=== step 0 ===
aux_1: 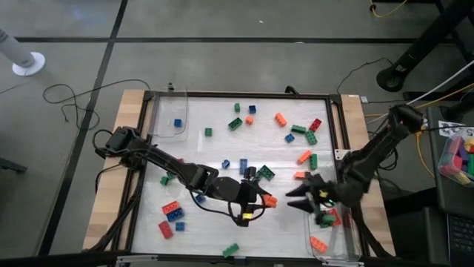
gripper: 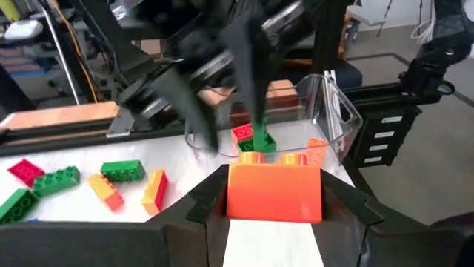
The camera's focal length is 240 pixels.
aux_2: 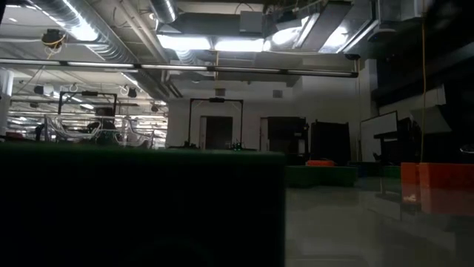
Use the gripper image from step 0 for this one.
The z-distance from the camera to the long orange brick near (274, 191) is 80 mm.
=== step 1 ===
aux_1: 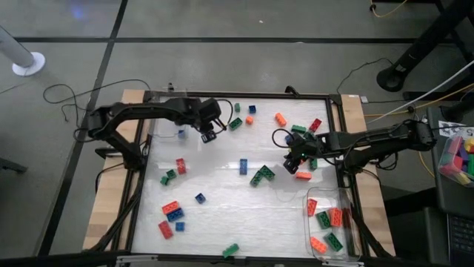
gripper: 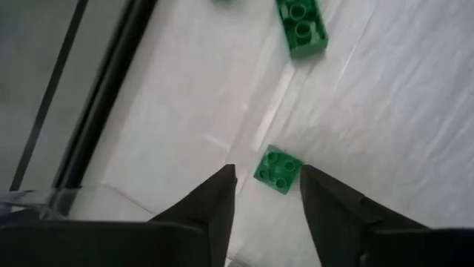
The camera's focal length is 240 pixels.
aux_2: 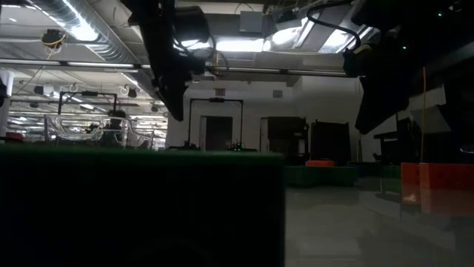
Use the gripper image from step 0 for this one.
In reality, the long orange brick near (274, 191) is 19 mm wide.
